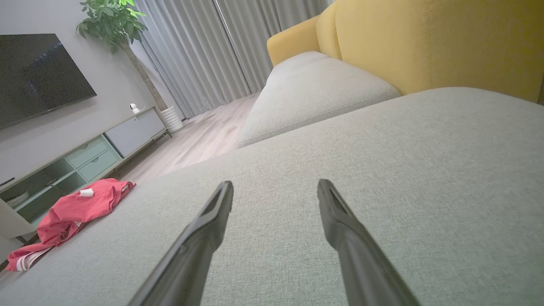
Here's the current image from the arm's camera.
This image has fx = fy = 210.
closer to viewer the spot at [491, 267] vs the spot at [465, 66]: spot at [491, 267]
estimated 3D distance, the spot at [479, 41] to the spot at [491, 267] (millimeters): 566
the spot at [366, 83] depth (from camera) (millimeters): 665
the spot at [60, 11] camera distance (millimeters): 2229
true distance the spot at [248, 79] to the spot at [438, 140] (millimeters): 3738
